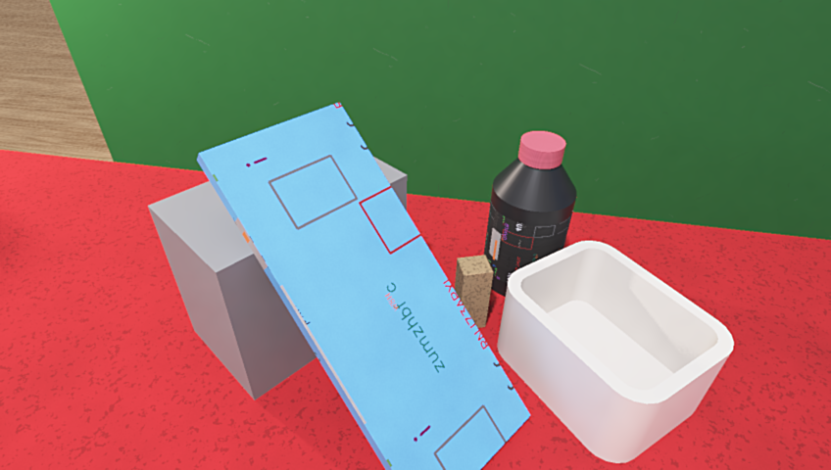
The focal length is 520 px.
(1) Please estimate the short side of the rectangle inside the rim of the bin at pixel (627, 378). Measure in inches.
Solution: 3.0
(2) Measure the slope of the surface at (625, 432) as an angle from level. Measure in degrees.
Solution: 90
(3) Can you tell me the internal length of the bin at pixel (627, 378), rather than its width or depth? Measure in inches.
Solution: 3.9
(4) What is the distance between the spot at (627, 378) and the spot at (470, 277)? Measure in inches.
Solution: 4.8
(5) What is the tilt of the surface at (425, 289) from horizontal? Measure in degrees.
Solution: 41
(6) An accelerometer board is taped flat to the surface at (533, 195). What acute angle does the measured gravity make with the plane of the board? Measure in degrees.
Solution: 35
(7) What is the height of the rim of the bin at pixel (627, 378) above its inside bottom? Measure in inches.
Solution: 2.1
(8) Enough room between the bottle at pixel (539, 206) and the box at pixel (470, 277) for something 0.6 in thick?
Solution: Yes.
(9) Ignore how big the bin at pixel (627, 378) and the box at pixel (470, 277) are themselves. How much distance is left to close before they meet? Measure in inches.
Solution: 0.5
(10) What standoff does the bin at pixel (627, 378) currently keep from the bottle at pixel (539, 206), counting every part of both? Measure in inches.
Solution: 0.5
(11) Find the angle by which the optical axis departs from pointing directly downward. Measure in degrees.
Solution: 52
